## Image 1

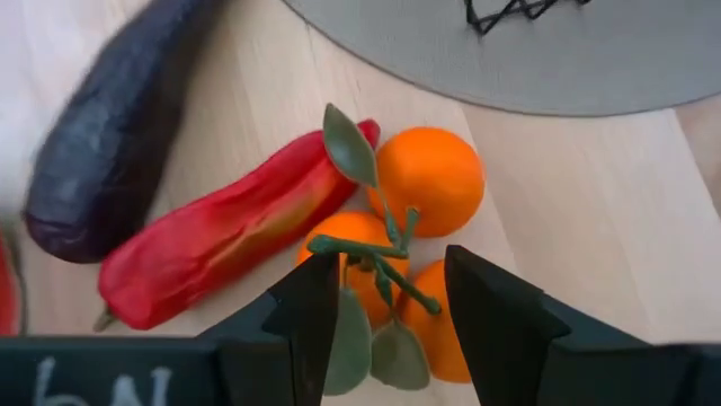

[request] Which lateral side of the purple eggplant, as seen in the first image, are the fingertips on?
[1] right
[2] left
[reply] 1
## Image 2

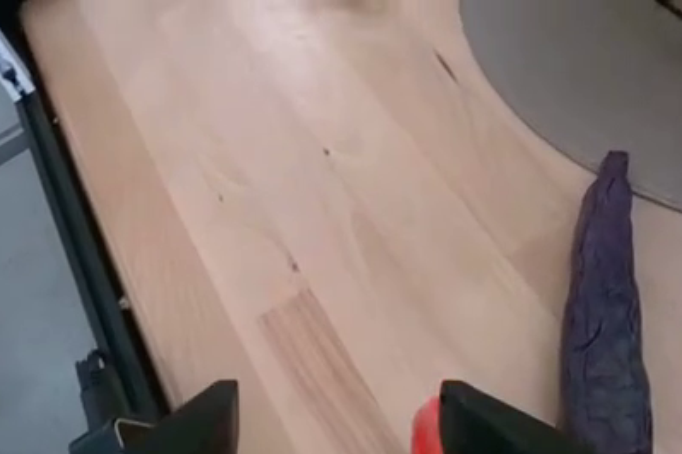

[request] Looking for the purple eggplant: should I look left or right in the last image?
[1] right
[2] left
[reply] 1
